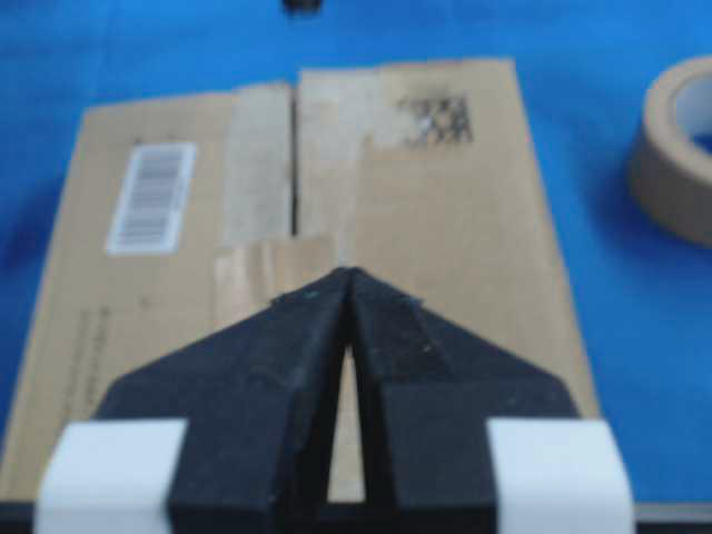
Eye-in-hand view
Prompt: For this image, determine the depth of the surface at x=101, y=310. Round it.
Response: Around 27 cm.

Prompt: How much distance separates the camera from the surface at x=596, y=347? Round it.
Response: The surface at x=596, y=347 sits about 36 cm away.

Prompt: Find the depth of the surface at x=579, y=226. Round it.
Response: I'd say 40 cm.

